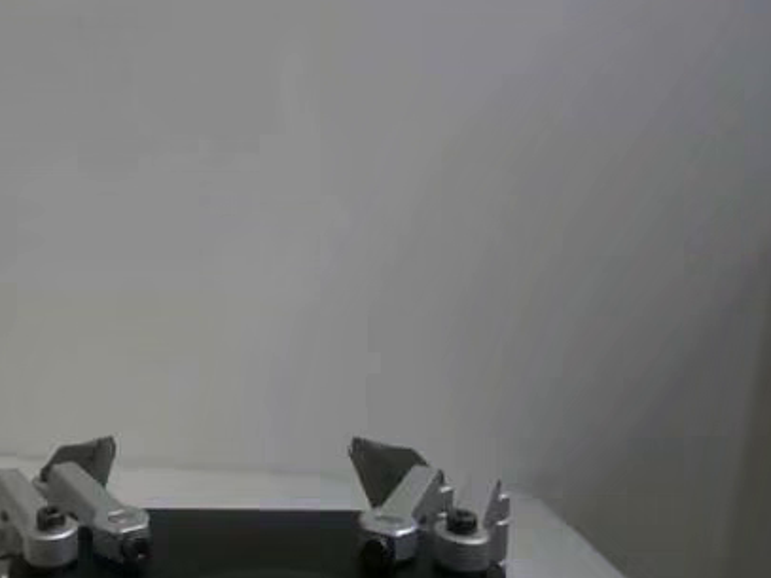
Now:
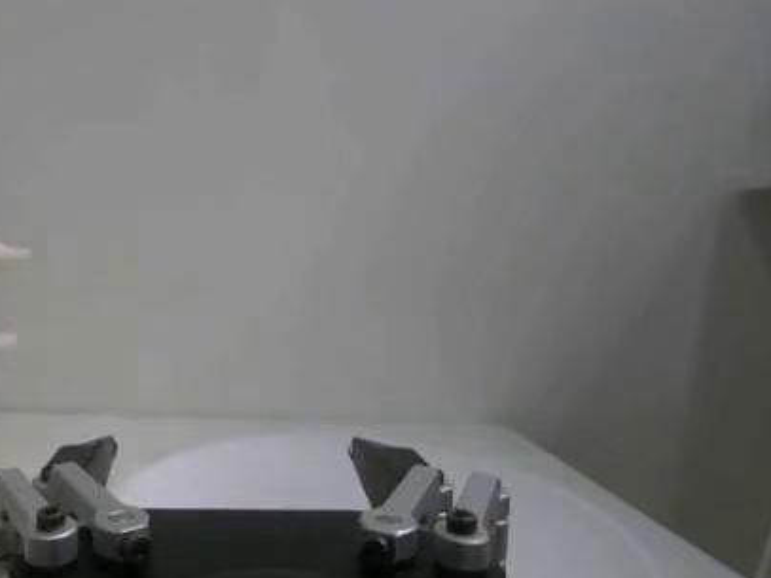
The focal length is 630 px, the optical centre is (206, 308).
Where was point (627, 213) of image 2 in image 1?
[666, 250]
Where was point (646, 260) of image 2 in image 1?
[688, 303]
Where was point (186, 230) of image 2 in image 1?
[175, 264]
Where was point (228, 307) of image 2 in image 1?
[219, 348]
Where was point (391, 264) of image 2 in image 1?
[396, 304]
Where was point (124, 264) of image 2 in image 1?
[109, 300]
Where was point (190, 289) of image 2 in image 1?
[179, 327]
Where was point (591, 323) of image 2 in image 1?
[624, 371]
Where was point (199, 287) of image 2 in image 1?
[189, 325]
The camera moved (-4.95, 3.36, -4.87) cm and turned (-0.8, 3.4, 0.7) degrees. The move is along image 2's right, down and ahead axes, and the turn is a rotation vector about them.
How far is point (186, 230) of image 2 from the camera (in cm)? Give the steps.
Same point in image 1: (175, 264)
Lens distortion: small
Corrected for the turn = (175, 264) rotated by (0.8, -3.4, -0.7) degrees = (137, 256)
Parallax in x = 137 - 186 = -49 px
Pixels from centre = 137 - 206 = -69 px
Depth = (focal length · move right - pixels from centre · move ahead) / parallax = (630 · (-4.95) - (-69) · (-4.87)) / (-49) = (-3118.5 - 336.03) / (-49) = -3454.53 / (-49) = 70.5 cm
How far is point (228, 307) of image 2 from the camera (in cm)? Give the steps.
Same point in image 1: (219, 348)
Lens distortion: small
Corrected for the turn = (219, 348) rotated by (0.8, -3.4, -0.7) degrees = (182, 339)
Parallax in x = 182 - 228 = -46 px
Pixels from centre = 182 - 206 = -24 px
Depth = (focal length · move right - pixels from centre · move ahead) / parallax = (630 · (-4.95) - (-24) · (-4.87)) / (-46) = (-3118.5 - 116.88) / (-46) = -3235.38 / (-46) = 70.3 cm
